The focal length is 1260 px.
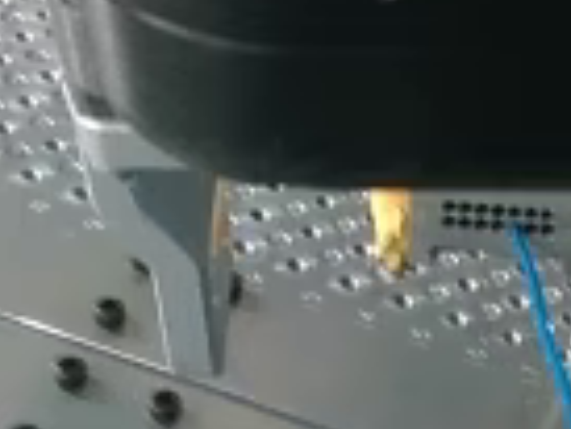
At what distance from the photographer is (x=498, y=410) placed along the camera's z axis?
411 mm

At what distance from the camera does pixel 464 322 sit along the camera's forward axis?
0.44 metres

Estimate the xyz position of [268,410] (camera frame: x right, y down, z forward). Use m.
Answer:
(-0.005, 0.061, 0.394)

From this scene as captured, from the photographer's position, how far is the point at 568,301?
0.46 meters

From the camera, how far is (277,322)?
42.3 cm

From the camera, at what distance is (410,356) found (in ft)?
1.39

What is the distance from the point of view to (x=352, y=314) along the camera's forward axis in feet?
1.42

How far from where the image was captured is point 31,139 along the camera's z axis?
475 millimetres

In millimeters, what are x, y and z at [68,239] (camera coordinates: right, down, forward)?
(-74, 9, 437)

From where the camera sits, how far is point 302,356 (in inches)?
16.29

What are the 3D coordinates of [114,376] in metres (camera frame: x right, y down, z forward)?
(-0.053, 0.050, 0.391)

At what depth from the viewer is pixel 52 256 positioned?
42.8 centimetres
